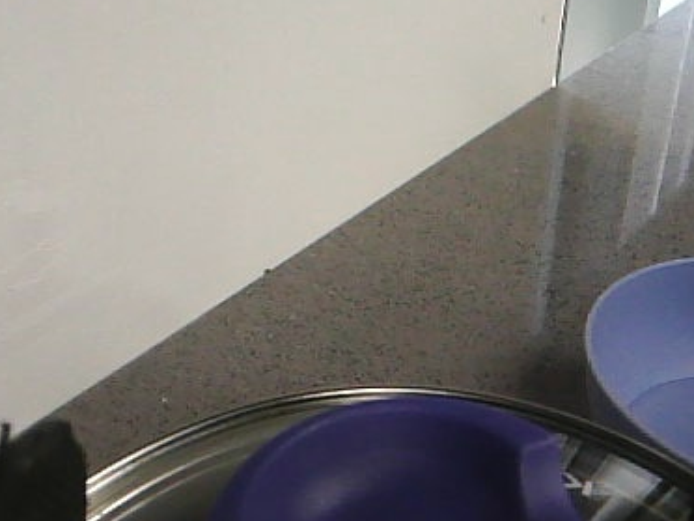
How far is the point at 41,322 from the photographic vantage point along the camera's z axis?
15.60 inches

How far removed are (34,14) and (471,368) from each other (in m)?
0.247

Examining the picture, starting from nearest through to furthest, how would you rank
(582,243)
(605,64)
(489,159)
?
(582,243) → (489,159) → (605,64)

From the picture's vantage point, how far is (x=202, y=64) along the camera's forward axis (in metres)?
0.415

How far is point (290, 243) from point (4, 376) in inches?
6.91

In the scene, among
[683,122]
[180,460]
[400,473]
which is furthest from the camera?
[683,122]

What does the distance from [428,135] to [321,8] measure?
15.1cm

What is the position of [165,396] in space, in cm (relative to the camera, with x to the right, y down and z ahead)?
(-8.2, 6.2, 42.7)

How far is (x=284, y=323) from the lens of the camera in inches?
18.56

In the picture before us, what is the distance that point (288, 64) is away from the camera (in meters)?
0.460

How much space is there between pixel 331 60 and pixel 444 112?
13.6 cm

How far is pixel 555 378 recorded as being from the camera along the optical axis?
1.438 feet

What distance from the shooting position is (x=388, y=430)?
0.148 meters

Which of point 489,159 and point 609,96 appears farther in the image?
point 609,96

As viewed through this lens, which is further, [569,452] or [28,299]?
[28,299]

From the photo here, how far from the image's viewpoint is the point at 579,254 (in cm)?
52.3

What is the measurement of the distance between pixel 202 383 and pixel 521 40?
36.1cm

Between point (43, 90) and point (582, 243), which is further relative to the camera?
point (582, 243)

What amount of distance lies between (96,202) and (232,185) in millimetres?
82

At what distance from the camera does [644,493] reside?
0.686ft

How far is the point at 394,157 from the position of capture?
0.572m

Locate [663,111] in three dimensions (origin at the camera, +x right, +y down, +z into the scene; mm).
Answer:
(240, -113, 686)

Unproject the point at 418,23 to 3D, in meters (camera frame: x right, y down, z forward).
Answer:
(0.043, -0.140, 0.539)
